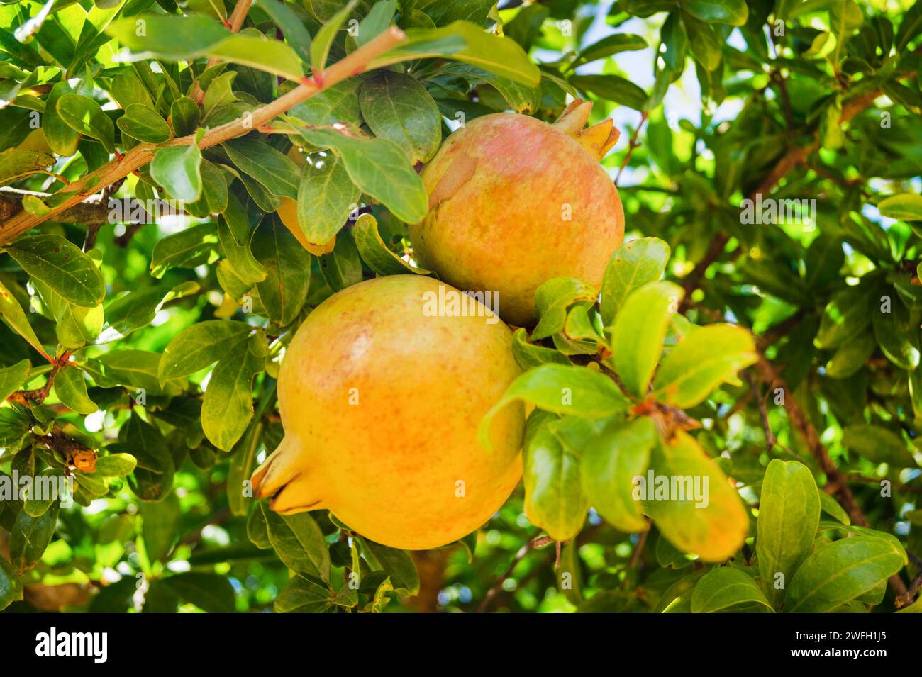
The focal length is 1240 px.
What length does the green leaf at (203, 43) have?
5.7 cm.
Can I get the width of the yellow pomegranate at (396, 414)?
8.6 cm.
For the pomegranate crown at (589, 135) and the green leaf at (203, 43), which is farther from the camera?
The pomegranate crown.
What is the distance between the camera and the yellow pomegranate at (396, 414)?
38.6 cm.
